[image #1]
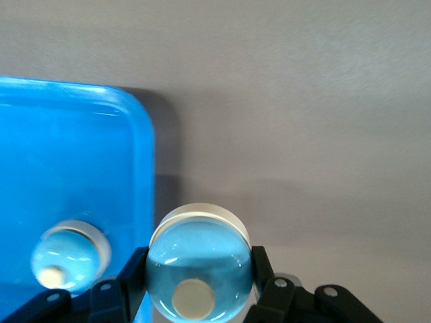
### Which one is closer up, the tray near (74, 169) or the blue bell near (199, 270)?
blue bell

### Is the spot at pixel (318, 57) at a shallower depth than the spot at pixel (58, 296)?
No

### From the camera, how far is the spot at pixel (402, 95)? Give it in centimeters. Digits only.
20.1

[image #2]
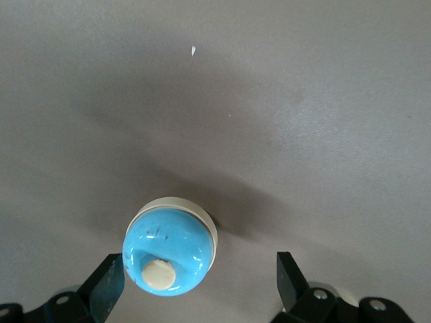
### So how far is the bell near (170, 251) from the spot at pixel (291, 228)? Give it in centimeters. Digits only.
8.6

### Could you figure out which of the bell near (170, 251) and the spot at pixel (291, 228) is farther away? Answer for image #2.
spot at pixel (291, 228)

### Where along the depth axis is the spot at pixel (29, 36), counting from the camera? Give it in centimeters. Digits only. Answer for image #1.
20.8

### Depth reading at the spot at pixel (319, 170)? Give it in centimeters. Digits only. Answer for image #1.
22.2

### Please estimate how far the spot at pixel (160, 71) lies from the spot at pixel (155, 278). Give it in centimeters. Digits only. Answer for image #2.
12.5

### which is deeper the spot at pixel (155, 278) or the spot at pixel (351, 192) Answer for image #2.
spot at pixel (351, 192)

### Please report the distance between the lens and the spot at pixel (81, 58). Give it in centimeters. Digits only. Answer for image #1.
20.9

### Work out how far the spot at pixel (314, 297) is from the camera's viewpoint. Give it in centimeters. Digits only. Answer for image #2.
10.3

